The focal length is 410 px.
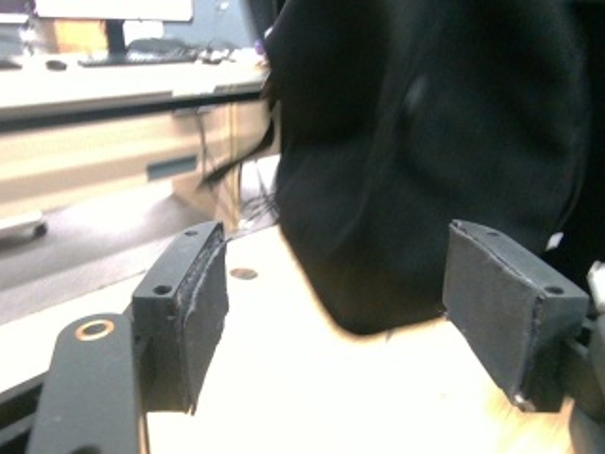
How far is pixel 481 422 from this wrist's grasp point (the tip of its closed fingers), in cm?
38.3

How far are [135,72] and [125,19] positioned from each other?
35.0 cm

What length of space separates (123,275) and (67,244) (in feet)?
1.20

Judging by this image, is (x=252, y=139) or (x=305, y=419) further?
(x=252, y=139)

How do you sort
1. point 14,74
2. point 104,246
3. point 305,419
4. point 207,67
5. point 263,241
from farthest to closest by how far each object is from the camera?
point 104,246, point 207,67, point 14,74, point 263,241, point 305,419

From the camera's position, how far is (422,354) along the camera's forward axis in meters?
0.48

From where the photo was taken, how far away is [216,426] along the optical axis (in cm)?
38.2

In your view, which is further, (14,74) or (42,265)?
(42,265)

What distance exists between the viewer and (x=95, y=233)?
5.831 ft

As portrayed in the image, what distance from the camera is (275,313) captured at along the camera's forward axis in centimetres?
53.2

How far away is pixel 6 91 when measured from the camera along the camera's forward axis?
1.13 meters

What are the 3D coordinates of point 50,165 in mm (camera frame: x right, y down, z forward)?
(-808, -197, 1281)

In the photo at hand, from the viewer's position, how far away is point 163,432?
0.37m

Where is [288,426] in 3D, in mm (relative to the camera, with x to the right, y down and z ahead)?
(-14, 189, 387)

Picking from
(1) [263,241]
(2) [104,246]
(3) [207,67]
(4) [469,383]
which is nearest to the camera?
(4) [469,383]

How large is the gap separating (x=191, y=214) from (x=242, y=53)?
0.79 m

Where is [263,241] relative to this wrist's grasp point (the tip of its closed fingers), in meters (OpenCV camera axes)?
(-0.074, 0.018, 0.587)

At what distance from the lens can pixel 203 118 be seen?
157.6 centimetres

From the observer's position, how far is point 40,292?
1.40 m

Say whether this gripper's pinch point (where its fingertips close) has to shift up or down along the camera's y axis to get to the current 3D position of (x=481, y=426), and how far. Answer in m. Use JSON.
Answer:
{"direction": "down", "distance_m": 0.188}

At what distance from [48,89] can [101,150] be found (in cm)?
23.7

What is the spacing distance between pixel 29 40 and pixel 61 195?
705 mm

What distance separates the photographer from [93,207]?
6.591ft

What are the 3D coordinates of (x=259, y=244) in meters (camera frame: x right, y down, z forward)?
(-0.072, 0.030, 0.690)

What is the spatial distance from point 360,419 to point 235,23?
15.784ft

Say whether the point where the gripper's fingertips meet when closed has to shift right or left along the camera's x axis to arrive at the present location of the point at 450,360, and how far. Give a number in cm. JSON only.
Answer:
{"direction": "right", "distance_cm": 16.3}

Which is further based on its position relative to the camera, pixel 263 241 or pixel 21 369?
pixel 263 241
